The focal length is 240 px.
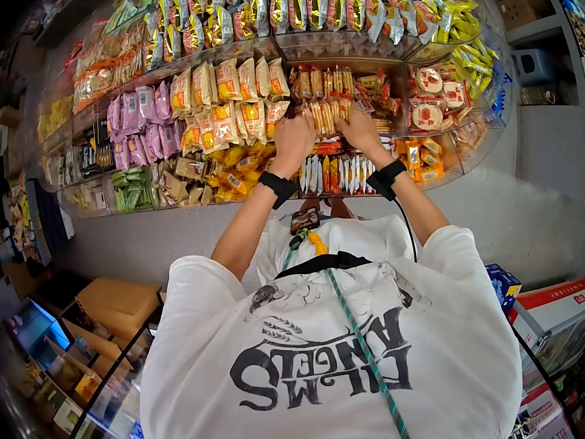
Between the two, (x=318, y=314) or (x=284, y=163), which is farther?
(x=284, y=163)

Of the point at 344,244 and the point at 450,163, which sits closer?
the point at 344,244

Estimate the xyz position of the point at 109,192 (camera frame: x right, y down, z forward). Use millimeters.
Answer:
(-969, -154, 973)

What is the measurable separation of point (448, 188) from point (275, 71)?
58.64 inches

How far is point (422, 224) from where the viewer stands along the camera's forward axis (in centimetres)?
40.5

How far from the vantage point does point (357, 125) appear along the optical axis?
0.44 meters

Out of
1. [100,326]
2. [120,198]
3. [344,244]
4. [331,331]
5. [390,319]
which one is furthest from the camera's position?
[100,326]

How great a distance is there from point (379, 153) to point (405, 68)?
0.30 m

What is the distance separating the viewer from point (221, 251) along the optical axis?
16.54 inches

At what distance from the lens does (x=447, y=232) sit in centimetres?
33.3

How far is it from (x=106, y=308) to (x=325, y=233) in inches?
101.85

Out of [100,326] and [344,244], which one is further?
[100,326]

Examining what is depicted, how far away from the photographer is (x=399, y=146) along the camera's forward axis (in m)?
0.83

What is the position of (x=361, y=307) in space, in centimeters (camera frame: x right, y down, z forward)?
(8.6, 11.1, 27.8)

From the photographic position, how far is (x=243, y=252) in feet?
1.43

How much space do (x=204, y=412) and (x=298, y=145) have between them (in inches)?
17.27

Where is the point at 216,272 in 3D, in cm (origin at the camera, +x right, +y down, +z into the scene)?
(-11.7, 8.1, 34.8)

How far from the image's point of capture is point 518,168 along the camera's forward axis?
129.4cm

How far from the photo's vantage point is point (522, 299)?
119.3cm

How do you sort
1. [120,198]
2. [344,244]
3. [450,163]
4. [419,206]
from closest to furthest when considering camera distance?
1. [419,206]
2. [344,244]
3. [450,163]
4. [120,198]

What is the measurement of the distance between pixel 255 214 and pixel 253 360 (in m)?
0.26

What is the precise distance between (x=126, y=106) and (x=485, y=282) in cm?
79.9

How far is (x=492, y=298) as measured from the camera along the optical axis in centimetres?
19.7
